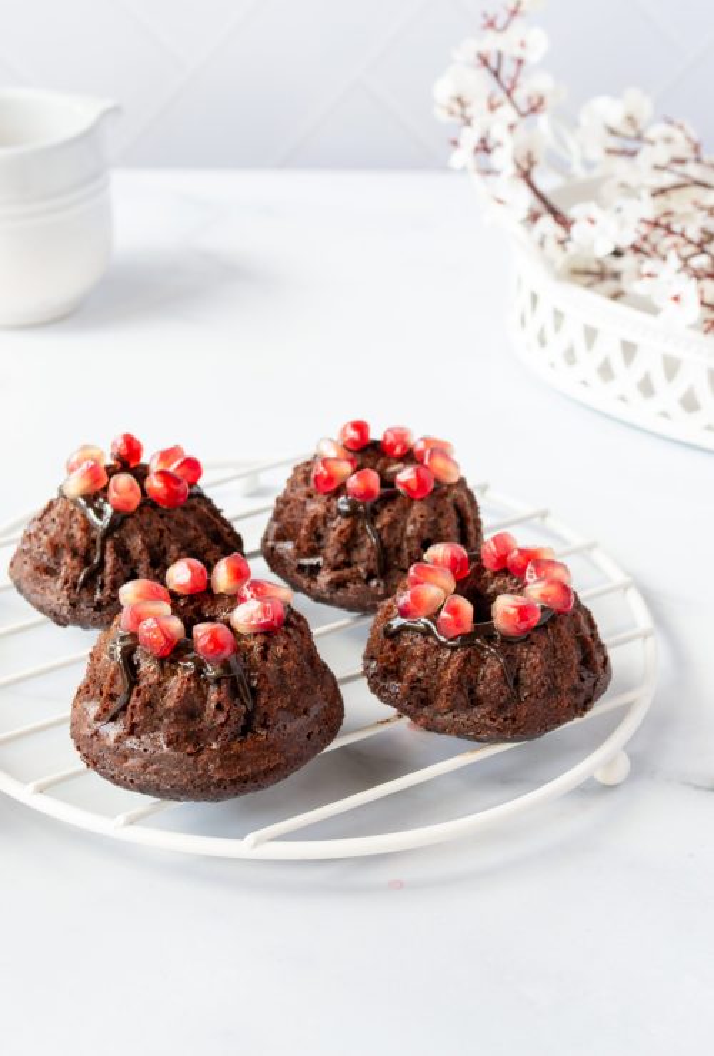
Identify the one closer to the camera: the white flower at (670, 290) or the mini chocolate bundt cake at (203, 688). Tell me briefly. The mini chocolate bundt cake.
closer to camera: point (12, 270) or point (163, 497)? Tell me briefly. Point (163, 497), by the look of it.
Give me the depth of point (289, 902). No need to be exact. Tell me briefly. Looks like 0.59 m.
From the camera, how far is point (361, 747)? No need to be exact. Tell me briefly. Looks like 0.64 m.
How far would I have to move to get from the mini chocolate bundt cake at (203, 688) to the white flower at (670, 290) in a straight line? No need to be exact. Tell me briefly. Roughly 0.26 m in a straight line.
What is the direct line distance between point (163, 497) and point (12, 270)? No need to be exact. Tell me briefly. Somewhere around 0.23 m.
